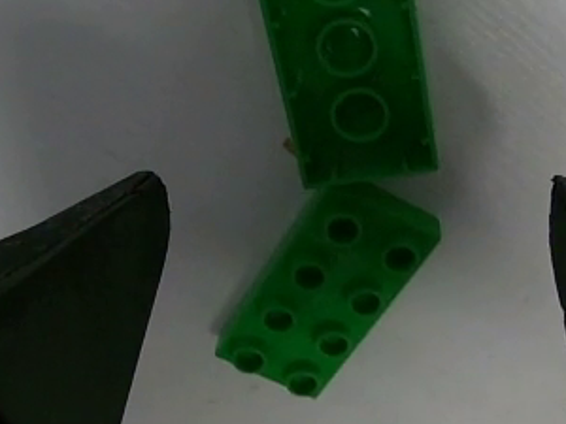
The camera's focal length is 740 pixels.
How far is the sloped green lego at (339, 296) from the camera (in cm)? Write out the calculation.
Physical span ≈ 3.1 cm
Opposite edges: (277, 250), (374, 322)
Apparent span = √((374 − 277)² + (322 − 250)²) = 121 px
Depth = focal length × physical span ÷ apparent span = 740 × 3.1 ÷ 121 = 19.0 cm
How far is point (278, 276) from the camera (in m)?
0.184
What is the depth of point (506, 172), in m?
0.184
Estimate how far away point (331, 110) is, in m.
0.163
